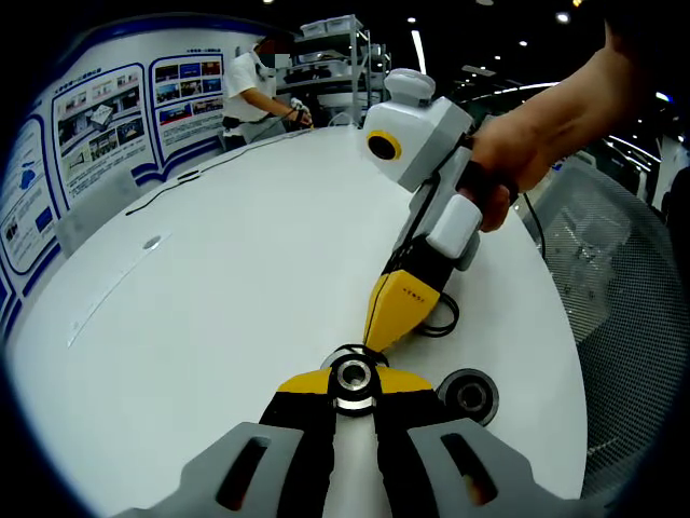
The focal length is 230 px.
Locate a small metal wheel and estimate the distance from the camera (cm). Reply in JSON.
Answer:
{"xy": [355, 376], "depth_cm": 12.8}

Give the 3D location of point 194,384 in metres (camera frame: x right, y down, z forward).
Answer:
(-0.116, 0.090, 0.125)

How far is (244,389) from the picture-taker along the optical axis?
12.8 cm

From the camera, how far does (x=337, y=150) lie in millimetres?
679

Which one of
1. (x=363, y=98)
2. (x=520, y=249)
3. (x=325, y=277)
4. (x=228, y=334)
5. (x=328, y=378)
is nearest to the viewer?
(x=328, y=378)

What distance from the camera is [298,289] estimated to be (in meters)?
0.202

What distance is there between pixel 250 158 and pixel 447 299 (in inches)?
32.27

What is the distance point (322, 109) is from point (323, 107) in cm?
9.0

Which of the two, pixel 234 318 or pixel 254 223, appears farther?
pixel 254 223

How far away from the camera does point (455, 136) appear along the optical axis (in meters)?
0.121

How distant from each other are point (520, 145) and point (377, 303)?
0.519ft

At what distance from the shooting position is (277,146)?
870 mm

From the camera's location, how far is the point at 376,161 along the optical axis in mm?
164

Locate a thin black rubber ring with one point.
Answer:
[347, 350]

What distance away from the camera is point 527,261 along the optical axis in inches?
8.63

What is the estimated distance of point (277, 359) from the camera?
14.8 centimetres

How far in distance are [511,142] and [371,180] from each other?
1.049 feet

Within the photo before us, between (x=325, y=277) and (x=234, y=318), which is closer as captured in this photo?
(x=234, y=318)

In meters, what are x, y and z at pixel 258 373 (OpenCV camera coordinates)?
(-0.064, 0.077, 0.138)
